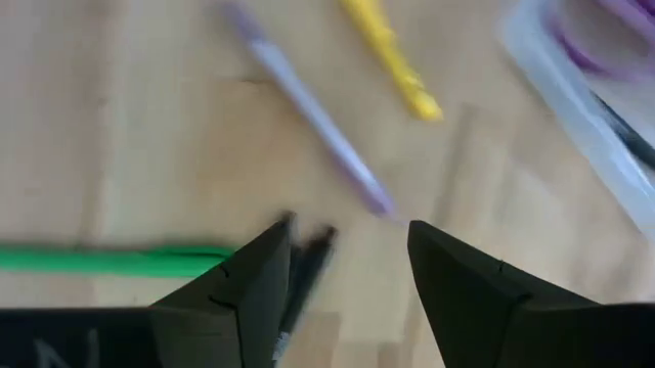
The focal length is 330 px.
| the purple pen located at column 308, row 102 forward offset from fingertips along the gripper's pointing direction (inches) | 3.3 |
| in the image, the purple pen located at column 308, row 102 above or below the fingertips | above |
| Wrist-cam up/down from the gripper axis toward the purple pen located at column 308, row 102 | up |
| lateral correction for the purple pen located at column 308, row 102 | left |
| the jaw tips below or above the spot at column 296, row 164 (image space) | below |
